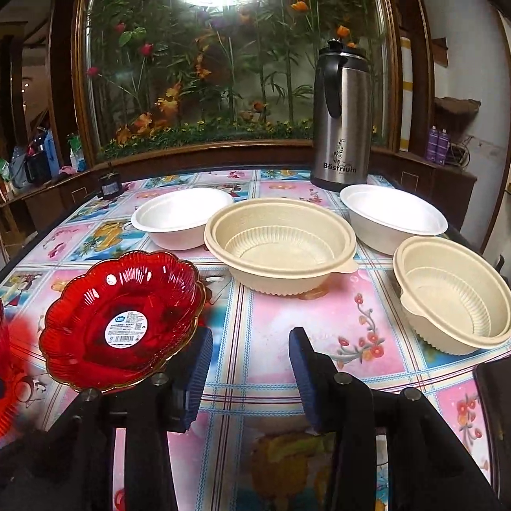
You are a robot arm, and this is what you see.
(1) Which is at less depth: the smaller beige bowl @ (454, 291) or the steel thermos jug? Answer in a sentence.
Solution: The smaller beige bowl is closer to the camera.
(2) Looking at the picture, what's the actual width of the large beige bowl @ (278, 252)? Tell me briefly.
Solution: Around 5.2in, I'd say.
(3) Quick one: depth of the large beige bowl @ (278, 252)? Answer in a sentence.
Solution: I'd estimate 10.9in.
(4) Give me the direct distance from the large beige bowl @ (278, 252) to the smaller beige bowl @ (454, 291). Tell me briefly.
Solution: Best guess: 8.7in.
